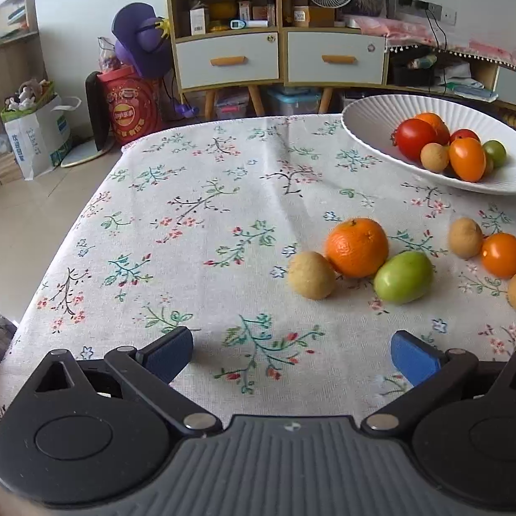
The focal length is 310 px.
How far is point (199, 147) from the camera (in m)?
0.317
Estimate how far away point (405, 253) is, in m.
0.164
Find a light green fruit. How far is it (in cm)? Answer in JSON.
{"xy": [404, 278], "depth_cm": 15.7}
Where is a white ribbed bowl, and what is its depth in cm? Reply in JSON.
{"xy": [369, 120], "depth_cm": 28.8}
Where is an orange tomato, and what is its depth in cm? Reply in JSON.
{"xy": [503, 251], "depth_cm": 16.7}
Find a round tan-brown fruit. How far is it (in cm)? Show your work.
Position in the image: (311, 278)
Opposite edges: (287, 275), (335, 275)
Span in the image = 335 − 287 = 48 px
Physical span ≈ 2.5 cm
Distance = focal length × physical span ÷ span in the image = 310 × 2.5 ÷ 48 = 16.1 cm
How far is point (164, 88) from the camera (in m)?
1.097
